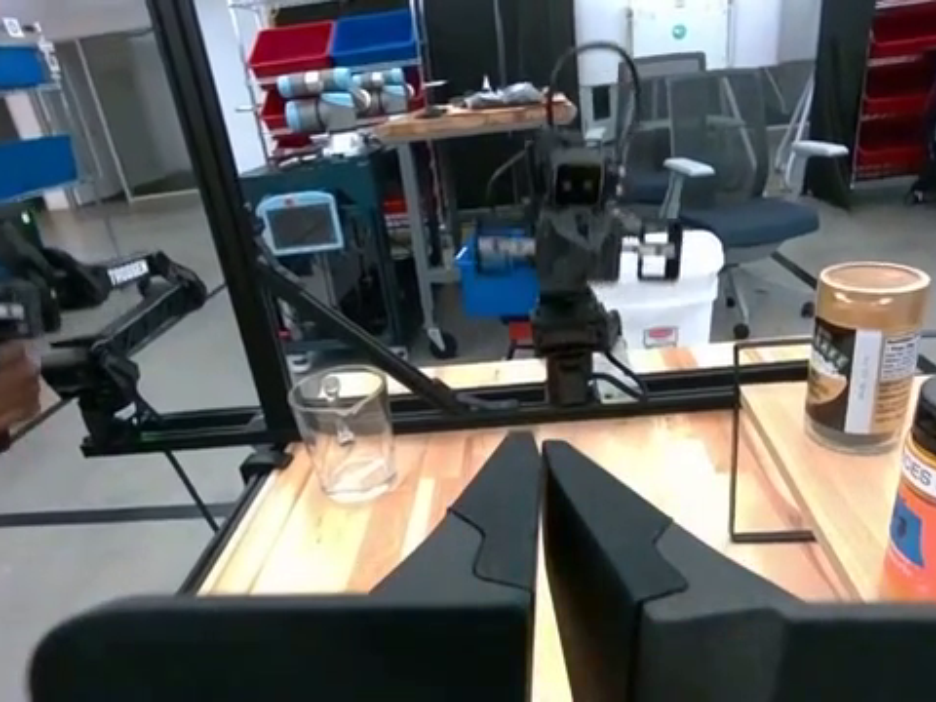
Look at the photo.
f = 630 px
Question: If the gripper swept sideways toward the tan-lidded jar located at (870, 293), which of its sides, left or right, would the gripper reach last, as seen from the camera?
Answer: right

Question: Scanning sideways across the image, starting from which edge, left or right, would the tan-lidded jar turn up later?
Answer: left

